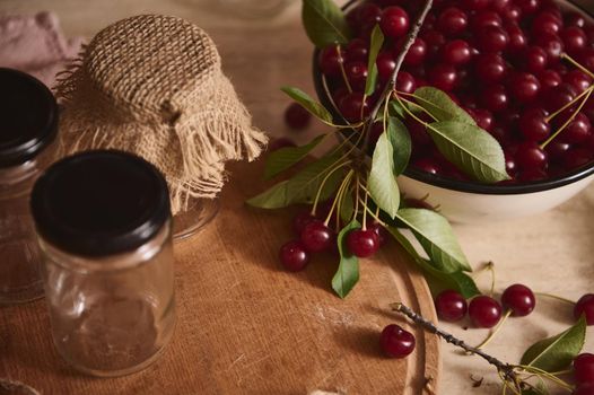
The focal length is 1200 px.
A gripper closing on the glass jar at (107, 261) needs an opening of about 0.063 metres.
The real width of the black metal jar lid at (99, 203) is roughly 0.066 metres.
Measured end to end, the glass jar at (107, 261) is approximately 0.111 metres.
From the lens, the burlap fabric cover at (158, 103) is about 0.628 metres away.
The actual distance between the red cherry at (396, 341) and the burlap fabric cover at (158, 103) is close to 0.187 metres.
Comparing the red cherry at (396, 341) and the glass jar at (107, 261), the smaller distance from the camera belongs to the glass jar.
